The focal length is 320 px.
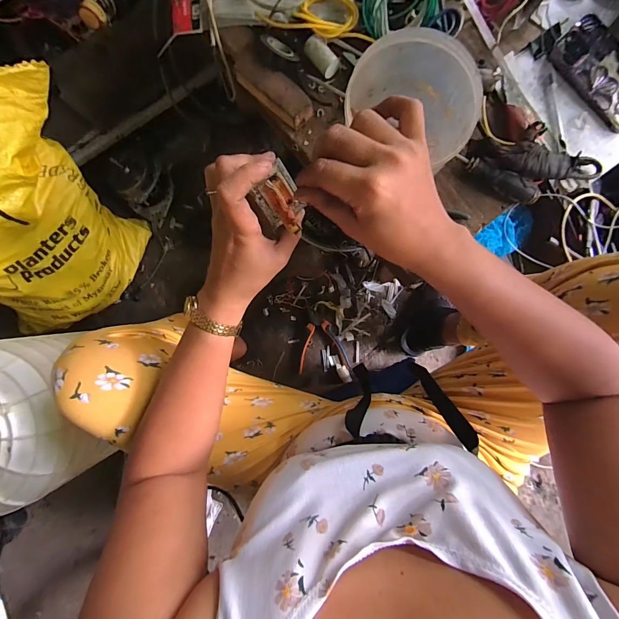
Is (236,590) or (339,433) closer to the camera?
(236,590)

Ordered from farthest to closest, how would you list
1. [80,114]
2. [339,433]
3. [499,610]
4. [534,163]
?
[80,114] → [534,163] → [339,433] → [499,610]

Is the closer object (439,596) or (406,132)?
(439,596)

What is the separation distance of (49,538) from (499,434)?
40.41 inches

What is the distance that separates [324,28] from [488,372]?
1.761 ft

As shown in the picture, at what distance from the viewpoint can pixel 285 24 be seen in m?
0.471

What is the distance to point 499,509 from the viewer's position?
235 mm

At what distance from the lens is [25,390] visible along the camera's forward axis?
0.489 m

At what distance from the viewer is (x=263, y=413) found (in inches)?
17.95

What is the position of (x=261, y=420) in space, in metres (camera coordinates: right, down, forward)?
(-0.067, 0.154, 0.450)

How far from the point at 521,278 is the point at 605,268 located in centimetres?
17.0

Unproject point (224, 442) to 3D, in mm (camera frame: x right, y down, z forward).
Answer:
(-110, 172, 420)

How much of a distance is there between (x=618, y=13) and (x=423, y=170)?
0.574 m

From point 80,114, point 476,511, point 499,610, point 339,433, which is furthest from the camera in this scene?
point 80,114

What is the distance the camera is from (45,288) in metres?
0.648

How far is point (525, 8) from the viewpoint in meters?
0.481

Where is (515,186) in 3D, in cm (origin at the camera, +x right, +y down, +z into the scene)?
(29.2, -17.5, 46.1)

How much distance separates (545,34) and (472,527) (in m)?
0.643

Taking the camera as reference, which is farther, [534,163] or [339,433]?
[534,163]

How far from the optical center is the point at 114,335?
389mm

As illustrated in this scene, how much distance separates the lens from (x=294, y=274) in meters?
0.811

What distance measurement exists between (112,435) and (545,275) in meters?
0.578

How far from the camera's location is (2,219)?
20.04 inches
